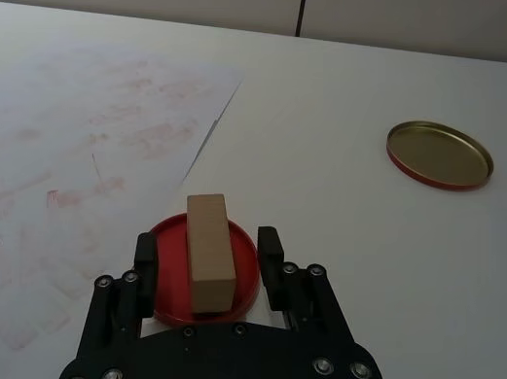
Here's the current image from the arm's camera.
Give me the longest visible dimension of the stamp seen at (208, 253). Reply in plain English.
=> The actual length of the stamp seen at (208, 253) is close to 5.2 cm.
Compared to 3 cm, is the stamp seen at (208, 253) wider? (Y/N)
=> N
